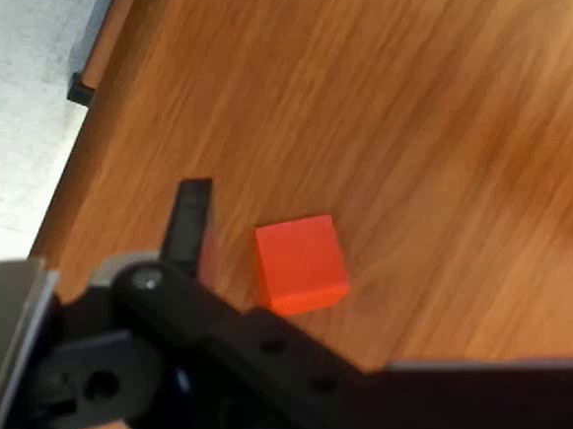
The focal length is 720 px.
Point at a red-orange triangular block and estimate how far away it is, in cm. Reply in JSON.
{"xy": [300, 263], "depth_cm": 25.5}
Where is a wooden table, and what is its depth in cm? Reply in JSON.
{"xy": [449, 13], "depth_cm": 25.0}
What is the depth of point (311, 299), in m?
0.253
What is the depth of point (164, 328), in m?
0.101
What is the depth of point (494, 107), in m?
0.269
